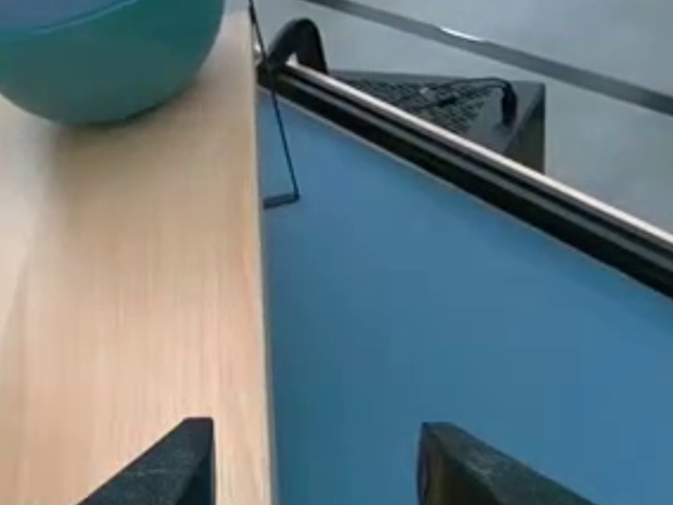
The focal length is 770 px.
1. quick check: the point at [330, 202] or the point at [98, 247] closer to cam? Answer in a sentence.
Measured from the camera, the closer of the point at [330, 202] and the point at [98, 247] is the point at [98, 247].
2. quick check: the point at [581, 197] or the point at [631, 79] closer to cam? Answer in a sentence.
Measured from the camera, the closer of the point at [581, 197] and the point at [631, 79] is the point at [581, 197].
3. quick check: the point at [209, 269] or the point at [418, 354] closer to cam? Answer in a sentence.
Measured from the camera, the closer of the point at [209, 269] and the point at [418, 354] is the point at [209, 269].
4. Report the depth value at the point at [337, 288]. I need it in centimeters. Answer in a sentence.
The point at [337, 288] lies at roughly 52.3 centimetres from the camera.
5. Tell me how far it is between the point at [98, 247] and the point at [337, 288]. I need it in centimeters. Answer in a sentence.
The distance separating the point at [98, 247] and the point at [337, 288] is roughly 22.9 centimetres.
